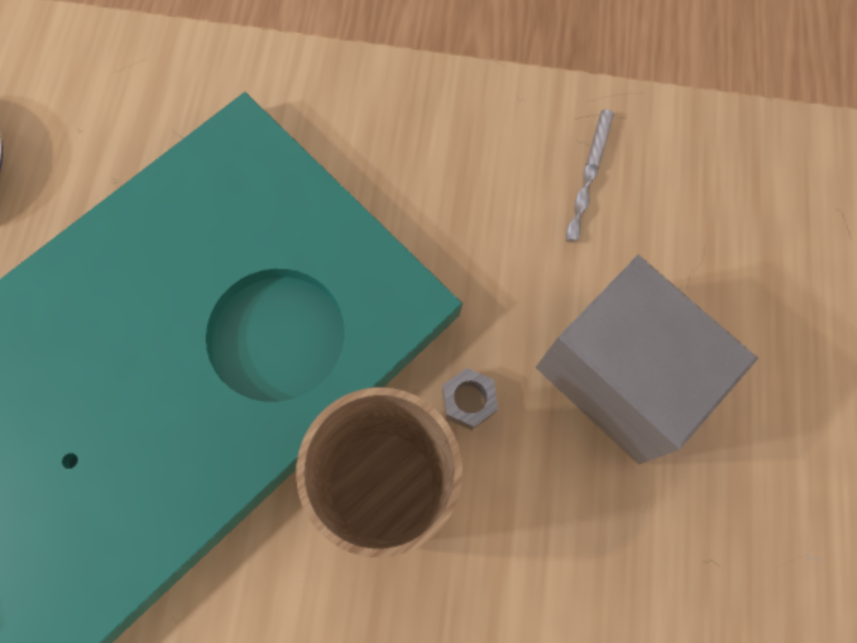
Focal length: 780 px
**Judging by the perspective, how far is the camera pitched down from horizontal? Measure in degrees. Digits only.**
73

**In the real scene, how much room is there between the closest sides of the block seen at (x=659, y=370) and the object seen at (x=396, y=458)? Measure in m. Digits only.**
0.050

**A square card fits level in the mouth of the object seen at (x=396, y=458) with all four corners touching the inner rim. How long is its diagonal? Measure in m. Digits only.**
0.045

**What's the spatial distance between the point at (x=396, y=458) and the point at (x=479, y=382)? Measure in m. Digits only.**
0.042

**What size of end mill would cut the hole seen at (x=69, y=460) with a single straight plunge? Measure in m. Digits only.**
0.006

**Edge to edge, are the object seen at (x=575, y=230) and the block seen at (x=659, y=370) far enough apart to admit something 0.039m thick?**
Nope.

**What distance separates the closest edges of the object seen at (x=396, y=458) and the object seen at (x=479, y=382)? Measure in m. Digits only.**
0.013

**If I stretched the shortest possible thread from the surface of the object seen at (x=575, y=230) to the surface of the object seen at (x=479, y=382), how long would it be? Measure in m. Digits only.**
0.069

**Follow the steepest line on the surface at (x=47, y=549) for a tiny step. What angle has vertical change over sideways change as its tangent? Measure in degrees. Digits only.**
0

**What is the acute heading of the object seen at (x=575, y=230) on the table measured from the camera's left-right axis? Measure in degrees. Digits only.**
72

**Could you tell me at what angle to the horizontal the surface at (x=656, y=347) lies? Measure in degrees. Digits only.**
0

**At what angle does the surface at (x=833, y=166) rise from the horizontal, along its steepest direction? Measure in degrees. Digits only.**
0

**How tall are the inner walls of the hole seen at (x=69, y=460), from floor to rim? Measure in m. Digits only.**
0.007

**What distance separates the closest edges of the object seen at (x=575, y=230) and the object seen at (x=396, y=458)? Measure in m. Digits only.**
0.102

